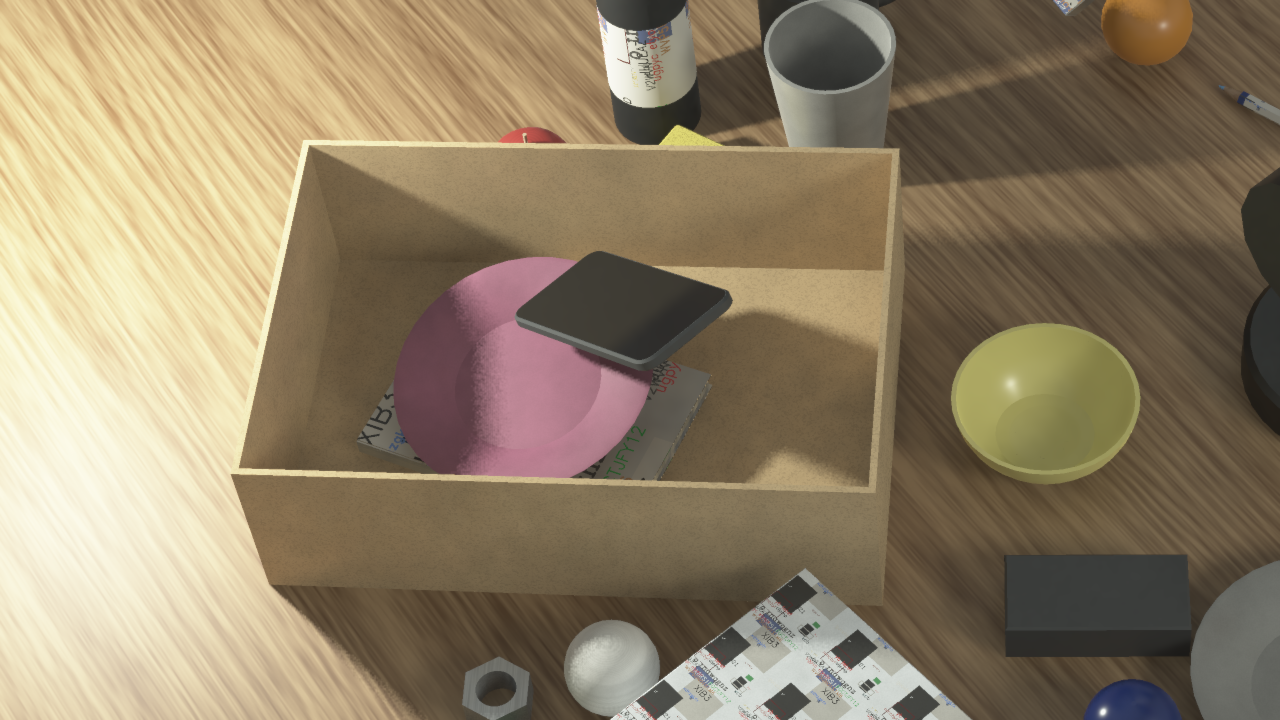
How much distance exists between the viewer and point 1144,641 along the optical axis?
182.9 centimetres

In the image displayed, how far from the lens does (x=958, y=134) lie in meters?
2.102

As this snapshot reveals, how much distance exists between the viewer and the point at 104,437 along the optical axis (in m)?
2.017

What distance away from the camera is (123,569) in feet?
6.407

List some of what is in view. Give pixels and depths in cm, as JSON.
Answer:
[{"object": "cup", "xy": [830, 63], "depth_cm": 207.3}, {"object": "block", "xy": [1097, 605], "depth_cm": 183.1}]

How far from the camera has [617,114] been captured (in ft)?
6.945

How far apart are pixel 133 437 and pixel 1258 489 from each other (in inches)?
28.09

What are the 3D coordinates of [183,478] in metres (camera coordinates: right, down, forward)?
(-0.291, 0.076, 1.991)

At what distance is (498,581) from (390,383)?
18.0 cm

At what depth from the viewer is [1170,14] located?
6.829ft

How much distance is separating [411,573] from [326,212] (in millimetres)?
272

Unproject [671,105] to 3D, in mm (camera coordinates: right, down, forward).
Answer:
(21, -171, 2092)

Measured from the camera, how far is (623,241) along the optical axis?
2037 mm

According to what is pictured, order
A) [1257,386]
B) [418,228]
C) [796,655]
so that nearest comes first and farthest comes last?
[796,655], [1257,386], [418,228]

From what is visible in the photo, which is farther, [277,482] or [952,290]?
[952,290]

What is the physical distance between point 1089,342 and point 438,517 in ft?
1.381

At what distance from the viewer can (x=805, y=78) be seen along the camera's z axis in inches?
81.71

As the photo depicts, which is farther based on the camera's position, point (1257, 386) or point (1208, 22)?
point (1208, 22)
